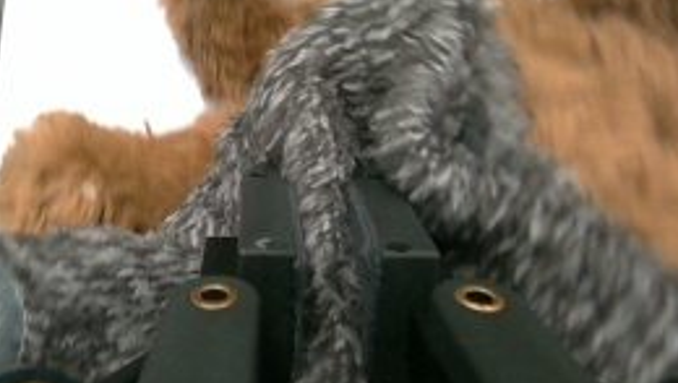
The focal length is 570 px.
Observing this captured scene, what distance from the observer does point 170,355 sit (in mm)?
60

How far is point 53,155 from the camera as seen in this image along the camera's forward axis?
5.83 inches

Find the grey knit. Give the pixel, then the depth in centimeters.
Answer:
[329, 230], 9.1 centimeters

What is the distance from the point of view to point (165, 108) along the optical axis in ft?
0.804

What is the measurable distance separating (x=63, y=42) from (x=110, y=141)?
13.7 cm

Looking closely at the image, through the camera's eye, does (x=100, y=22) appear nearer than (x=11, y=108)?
No

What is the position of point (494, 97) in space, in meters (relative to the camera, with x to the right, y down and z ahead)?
(0.028, -0.018, 0.111)

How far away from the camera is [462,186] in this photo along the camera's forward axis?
3.79 inches

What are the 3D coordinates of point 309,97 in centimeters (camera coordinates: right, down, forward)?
(-0.6, -1.7, 10.5)

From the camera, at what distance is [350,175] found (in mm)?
97

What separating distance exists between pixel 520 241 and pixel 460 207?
1.1 cm

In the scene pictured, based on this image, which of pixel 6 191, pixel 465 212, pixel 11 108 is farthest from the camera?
pixel 11 108

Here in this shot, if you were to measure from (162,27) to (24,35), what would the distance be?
0.222 ft

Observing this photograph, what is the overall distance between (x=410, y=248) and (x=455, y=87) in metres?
0.042

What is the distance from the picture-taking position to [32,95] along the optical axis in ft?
0.772

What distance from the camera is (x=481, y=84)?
112mm

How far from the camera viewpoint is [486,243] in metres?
0.096

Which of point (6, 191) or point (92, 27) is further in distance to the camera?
point (92, 27)
